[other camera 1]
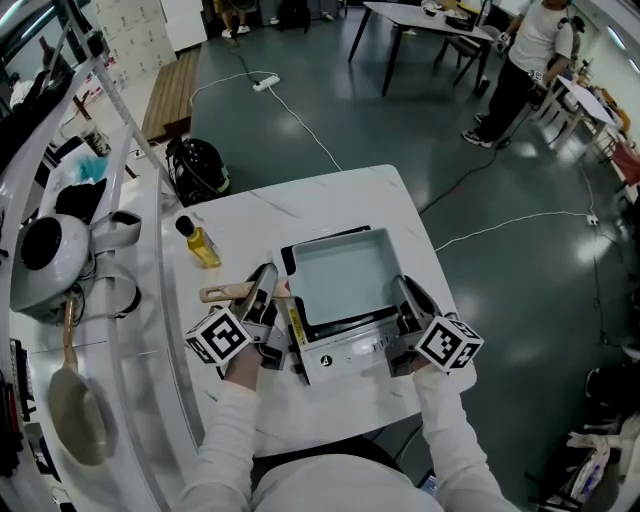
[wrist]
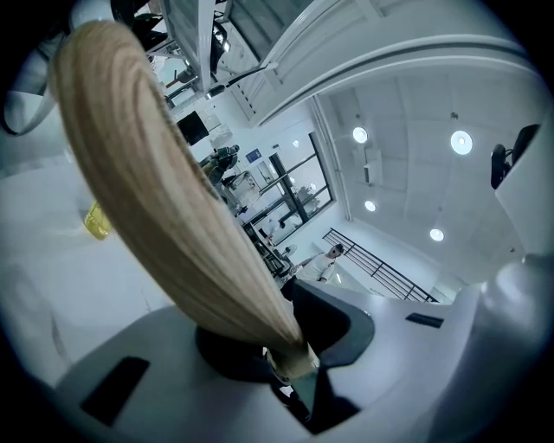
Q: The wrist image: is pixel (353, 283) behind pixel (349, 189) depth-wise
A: No.
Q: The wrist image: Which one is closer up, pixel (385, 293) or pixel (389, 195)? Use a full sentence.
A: Depth-wise, of pixel (385, 293) and pixel (389, 195), the nearer is pixel (385, 293).
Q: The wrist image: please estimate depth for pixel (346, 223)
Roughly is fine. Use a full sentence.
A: From the lens, pixel (346, 223) is about 6.5 m away.
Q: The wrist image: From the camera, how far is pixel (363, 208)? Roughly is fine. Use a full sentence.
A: Looking through the camera, pixel (363, 208) is about 5.6 m away.
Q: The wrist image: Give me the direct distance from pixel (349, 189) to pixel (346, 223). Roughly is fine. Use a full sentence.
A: From pixel (349, 189) to pixel (346, 223) it is 1.8 m.
